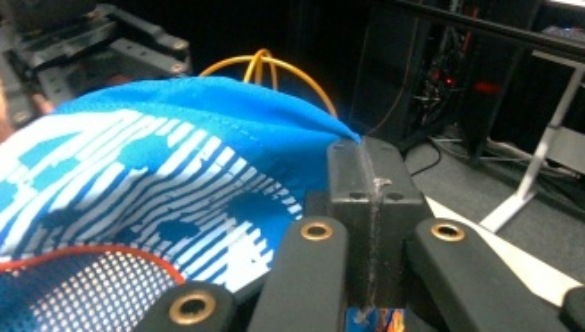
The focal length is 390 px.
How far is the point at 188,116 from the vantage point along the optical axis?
12.4 cm

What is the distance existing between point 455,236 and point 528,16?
1.672m

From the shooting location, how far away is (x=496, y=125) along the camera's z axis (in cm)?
203.6

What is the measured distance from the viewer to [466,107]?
6.576 feet

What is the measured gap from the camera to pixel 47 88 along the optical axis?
204 mm

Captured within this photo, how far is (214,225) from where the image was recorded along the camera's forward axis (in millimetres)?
112

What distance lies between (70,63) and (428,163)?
1906 mm

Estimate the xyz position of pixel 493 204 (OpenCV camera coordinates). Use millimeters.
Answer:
(903, 173, 1685)

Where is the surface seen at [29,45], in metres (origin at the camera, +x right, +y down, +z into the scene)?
(-0.139, -0.064, 0.213)

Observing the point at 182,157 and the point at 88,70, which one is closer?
the point at 182,157

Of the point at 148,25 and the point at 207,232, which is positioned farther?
the point at 148,25

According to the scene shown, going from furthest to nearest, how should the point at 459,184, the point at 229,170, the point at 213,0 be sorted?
the point at 459,184 > the point at 213,0 > the point at 229,170

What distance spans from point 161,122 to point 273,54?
64.87 inches

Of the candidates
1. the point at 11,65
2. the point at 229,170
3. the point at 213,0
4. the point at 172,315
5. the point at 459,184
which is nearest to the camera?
the point at 172,315

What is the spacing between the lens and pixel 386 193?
8.3 cm

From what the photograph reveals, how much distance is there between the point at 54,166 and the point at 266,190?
5.8 cm

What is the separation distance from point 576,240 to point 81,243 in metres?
1.900

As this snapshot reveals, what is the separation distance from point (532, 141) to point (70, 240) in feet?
7.412

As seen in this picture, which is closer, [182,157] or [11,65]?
[182,157]

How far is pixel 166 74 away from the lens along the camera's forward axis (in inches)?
8.53

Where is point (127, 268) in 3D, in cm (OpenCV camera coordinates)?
(-4.1, 2.6, 10.1)

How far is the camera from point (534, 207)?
5.530 feet

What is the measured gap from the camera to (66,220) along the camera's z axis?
9.8 cm
